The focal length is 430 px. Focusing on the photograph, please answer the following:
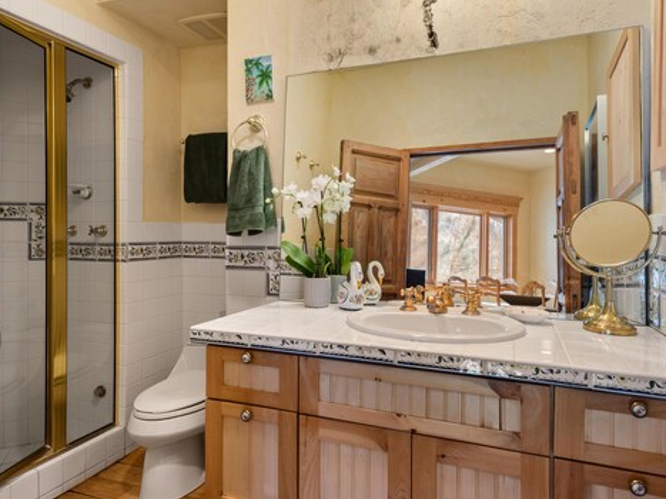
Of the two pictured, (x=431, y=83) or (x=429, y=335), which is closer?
(x=429, y=335)

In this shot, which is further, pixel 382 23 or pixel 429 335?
pixel 382 23

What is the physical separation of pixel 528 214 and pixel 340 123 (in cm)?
84

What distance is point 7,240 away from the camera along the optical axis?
78.1 inches

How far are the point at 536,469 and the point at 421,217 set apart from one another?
937 millimetres

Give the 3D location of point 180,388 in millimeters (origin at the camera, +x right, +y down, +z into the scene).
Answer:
(-682, 622, 1970)

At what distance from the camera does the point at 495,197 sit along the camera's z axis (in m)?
1.53

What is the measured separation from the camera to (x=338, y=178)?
5.86 feet

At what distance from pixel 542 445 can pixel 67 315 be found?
6.85 feet

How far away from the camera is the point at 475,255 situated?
1575mm

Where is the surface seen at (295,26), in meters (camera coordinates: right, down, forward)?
(-0.16, -0.99, 1.85)

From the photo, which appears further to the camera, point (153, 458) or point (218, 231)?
point (218, 231)

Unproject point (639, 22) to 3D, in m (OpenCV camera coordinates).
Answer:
(1.01, -0.75, 1.34)

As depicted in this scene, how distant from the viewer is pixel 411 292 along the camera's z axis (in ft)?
5.37

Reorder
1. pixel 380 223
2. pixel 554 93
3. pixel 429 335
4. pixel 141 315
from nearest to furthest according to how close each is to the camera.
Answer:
pixel 429 335, pixel 554 93, pixel 380 223, pixel 141 315

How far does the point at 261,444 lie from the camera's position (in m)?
1.29

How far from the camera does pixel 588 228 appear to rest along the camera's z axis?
51.6 inches

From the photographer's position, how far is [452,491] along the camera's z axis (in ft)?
3.55

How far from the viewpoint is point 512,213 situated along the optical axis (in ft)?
4.98

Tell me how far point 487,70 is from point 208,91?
5.42 ft

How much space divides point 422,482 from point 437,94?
1.31 metres

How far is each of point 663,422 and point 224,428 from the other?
1135 mm

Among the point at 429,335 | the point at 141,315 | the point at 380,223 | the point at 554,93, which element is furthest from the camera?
the point at 141,315
